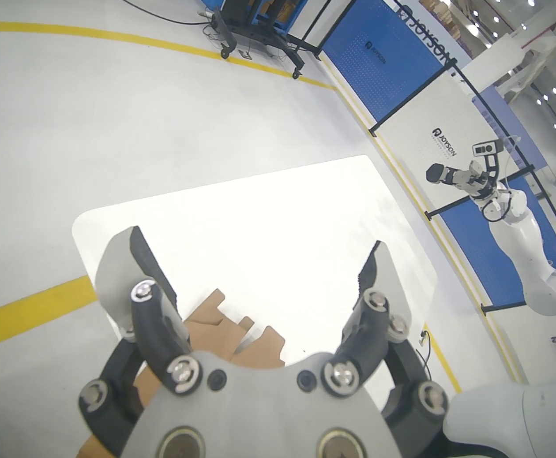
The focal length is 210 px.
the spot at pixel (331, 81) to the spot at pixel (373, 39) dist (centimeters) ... 71.0
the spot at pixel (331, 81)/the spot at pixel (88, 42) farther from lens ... spot at pixel (331, 81)
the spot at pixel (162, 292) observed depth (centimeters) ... 8.4
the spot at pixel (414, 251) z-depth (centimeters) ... 83.1
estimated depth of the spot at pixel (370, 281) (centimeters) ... 10.5
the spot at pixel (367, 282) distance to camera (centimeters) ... 10.6
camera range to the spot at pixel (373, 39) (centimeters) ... 278.5
